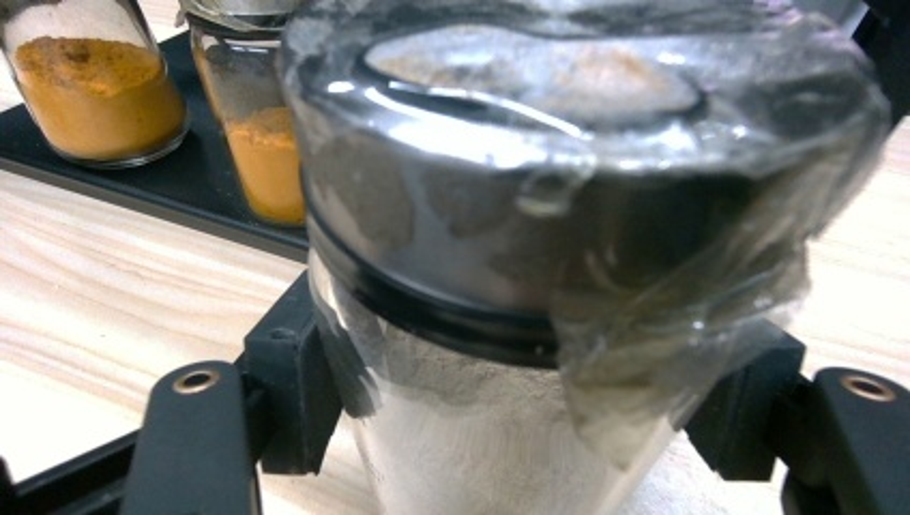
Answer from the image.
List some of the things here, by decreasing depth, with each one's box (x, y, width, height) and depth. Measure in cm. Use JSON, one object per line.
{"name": "black tray", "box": [0, 32, 309, 230], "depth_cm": 23.4}
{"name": "jar of orange powder", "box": [0, 0, 189, 167], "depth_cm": 21.0}
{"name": "jar of orange powder", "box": [185, 0, 120, 225], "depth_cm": 16.1}

